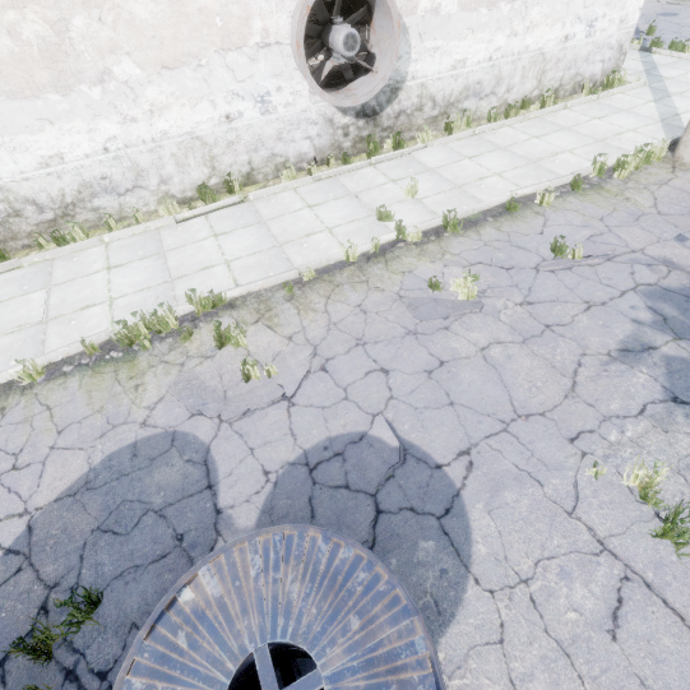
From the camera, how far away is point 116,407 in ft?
17.6

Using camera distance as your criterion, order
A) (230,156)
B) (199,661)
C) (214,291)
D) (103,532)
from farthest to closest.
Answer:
1. (230,156)
2. (214,291)
3. (103,532)
4. (199,661)

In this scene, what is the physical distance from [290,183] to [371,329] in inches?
191

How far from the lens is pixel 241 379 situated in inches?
216

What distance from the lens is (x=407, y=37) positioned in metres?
8.61

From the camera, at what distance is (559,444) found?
4432 millimetres

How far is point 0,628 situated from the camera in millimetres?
3810

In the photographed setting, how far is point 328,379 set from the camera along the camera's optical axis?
534 centimetres

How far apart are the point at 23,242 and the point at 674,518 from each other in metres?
11.0

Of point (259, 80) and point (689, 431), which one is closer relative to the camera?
point (689, 431)

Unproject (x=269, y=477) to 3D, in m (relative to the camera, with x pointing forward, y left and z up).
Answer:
(4.51, 0.81, -1.43)

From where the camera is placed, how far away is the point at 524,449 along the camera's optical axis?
4.43 metres

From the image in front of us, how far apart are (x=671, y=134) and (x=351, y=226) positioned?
26.4 ft

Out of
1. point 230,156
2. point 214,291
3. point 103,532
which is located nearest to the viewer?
point 103,532

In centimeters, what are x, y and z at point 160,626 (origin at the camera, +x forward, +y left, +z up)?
(291, 127, -193)

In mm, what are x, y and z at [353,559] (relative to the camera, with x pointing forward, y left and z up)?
(3079, -69, -1576)

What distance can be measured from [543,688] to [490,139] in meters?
10.4

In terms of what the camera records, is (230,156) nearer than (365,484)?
No

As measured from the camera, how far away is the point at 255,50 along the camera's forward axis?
7652 millimetres

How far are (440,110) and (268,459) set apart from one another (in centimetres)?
962

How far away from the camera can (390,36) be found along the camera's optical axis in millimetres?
8011

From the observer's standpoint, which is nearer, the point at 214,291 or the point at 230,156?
the point at 214,291

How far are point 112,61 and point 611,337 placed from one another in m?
9.08
